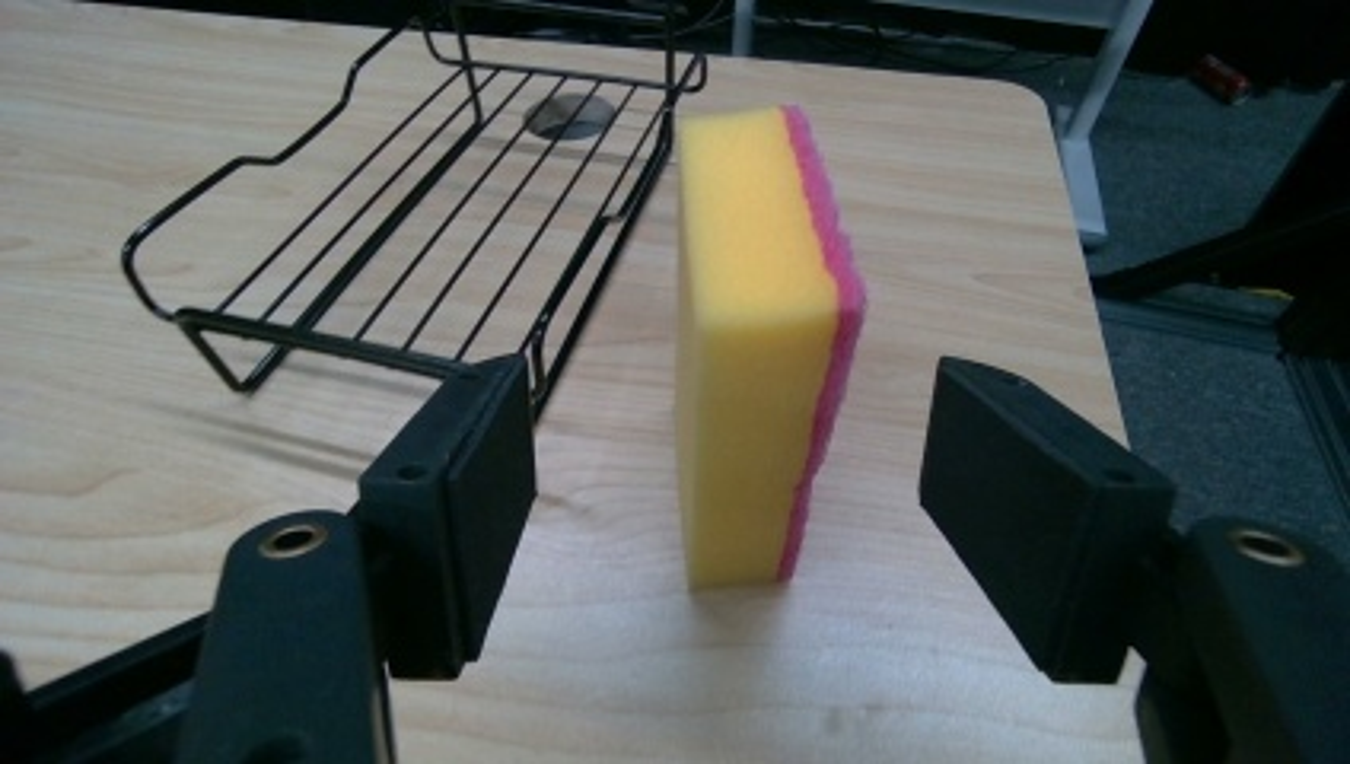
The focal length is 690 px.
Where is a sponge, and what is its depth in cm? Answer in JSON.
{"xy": [765, 335], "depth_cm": 12.2}
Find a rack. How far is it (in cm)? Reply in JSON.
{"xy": [415, 224], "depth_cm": 31.5}
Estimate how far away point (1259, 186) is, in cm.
144.8
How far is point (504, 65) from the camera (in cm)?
38.8
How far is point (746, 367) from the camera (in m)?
0.127
